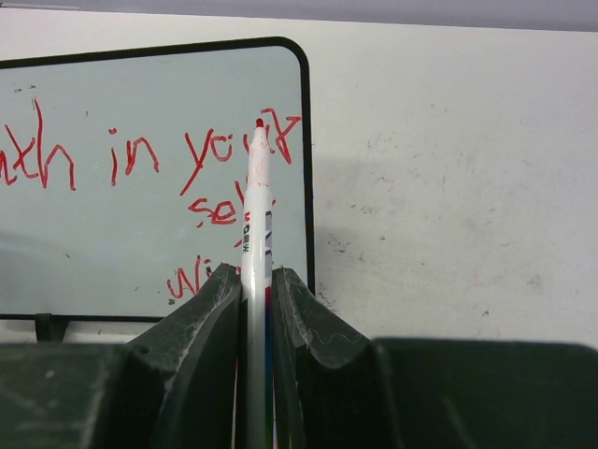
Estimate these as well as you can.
How far into the scene is the white marker seen at 256,205, counting from the camera in inches? Format: JSON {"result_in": 5.5}
Say which is nearer to the lens: the surface at 374,320 or the surface at 424,131. Format: JSON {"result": "surface at 374,320"}
From this vantage point, how far off is the surface at 514,228 in inches? Format: JSON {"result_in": 15.6}
I need to know: is the surface at 446,195 over 40 inches from the camera? Format: JSON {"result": false}
Of the surface at 518,139 and the surface at 90,300, which one is farther from the camera? Format: JSON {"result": "surface at 518,139"}
please estimate depth for the surface at 43,161
Give it in inches. Format: JSON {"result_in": 11.4}
